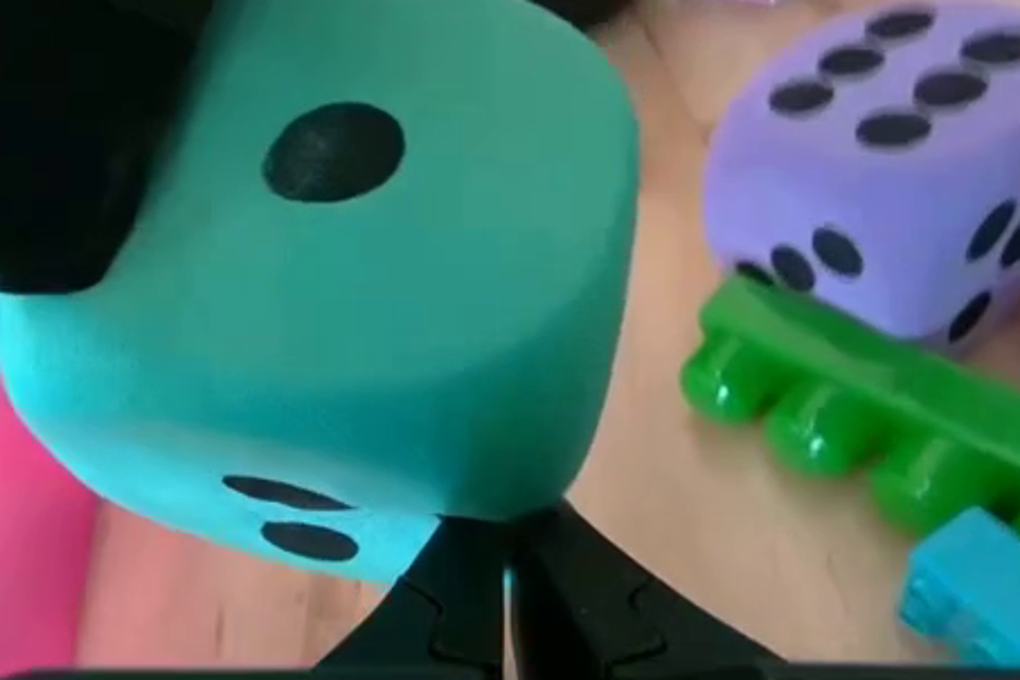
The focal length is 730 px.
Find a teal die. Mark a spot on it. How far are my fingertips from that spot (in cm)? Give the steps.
Where the fingertips would meet: at (501, 514), depth ≈ 11.0 cm
Teal die: at (316, 381), depth ≈ 8.2 cm
Forward = object depth - fingertip depth = 8.2 - 11.0 = -2.8 cm
Right of the fingertips ≈ -2.3 cm
Down from the fingertips ≈ -2.0 cm
Distance = √(forward² + right² + down²) = √((-2.8)² + (-2.3)² + (-2.0)²) = 4.1 cm
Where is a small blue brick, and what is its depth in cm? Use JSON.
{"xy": [996, 602], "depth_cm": 15.5}
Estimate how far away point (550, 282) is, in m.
0.083
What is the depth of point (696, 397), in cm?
22.9
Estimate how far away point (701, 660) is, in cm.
5.9
